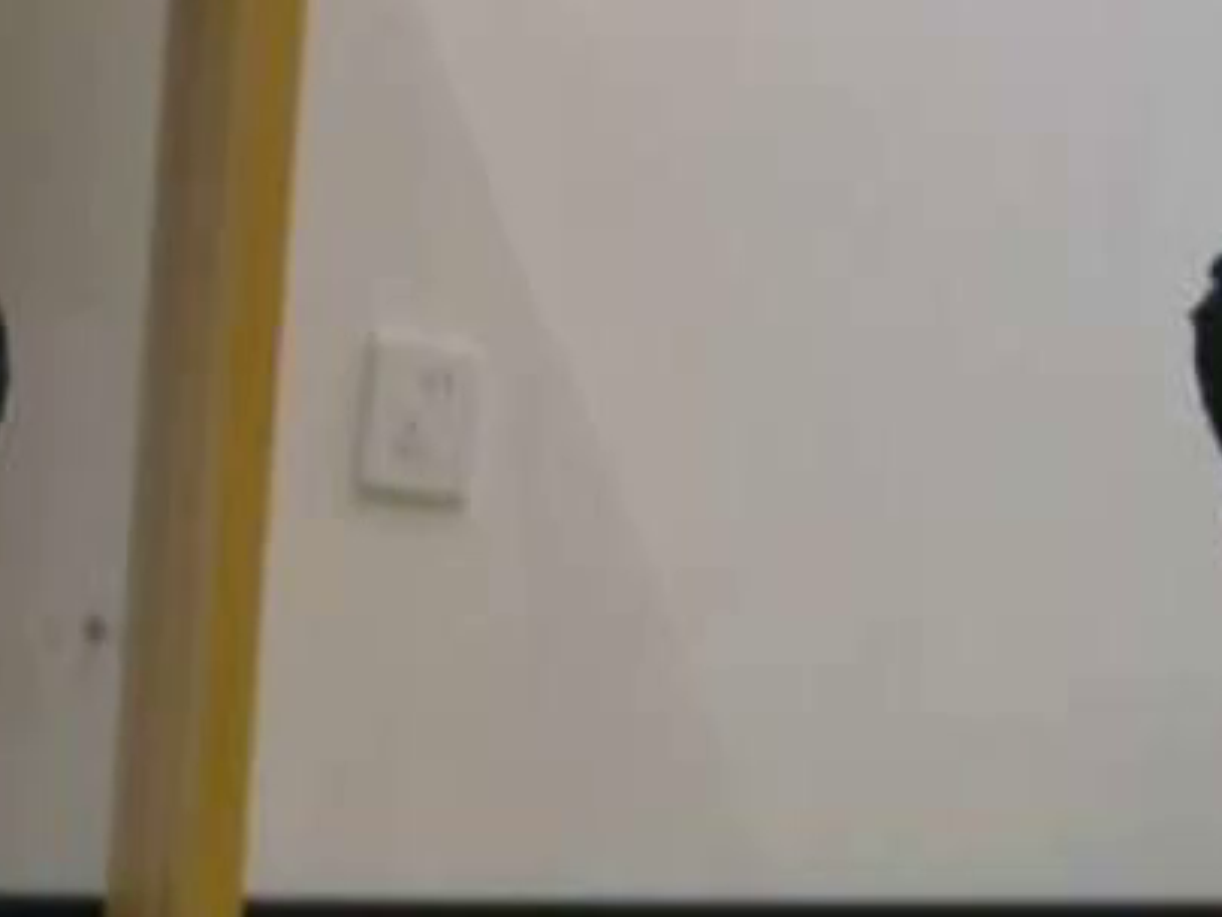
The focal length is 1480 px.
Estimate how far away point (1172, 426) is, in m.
1.284
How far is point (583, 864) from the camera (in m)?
1.170
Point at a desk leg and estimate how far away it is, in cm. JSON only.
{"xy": [203, 472], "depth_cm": 62.0}
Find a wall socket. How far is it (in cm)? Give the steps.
Location: (420, 417)
Endpoints: (356, 412), (476, 423)
Size in the image = √((476 − 356)² + (423 − 412)²) = 121 px
Real size ≈ 9.1 cm
Depth = focal length × real size ÷ size in the image = 1480 × 9.1 ÷ 121 = 111.3 cm
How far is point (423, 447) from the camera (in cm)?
111.3
